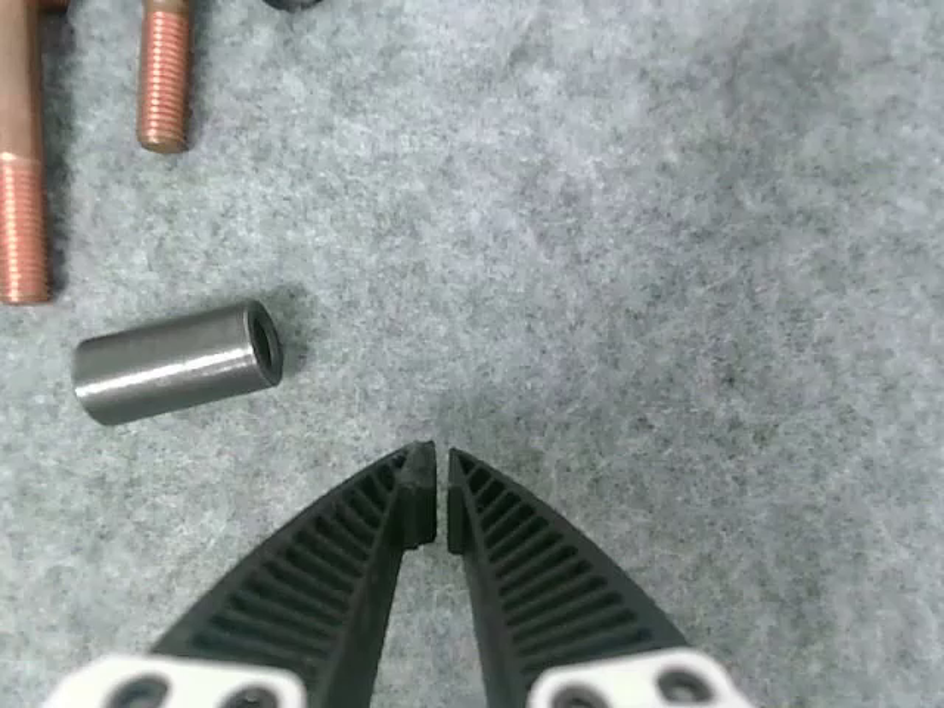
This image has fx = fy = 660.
Give me the depth of the sleeve. (in inches) Return JSON. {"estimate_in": 4.9}
Teleop here, how wide is the sleeve so I can set the jaws (inches)? Return JSON. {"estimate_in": 0.7}
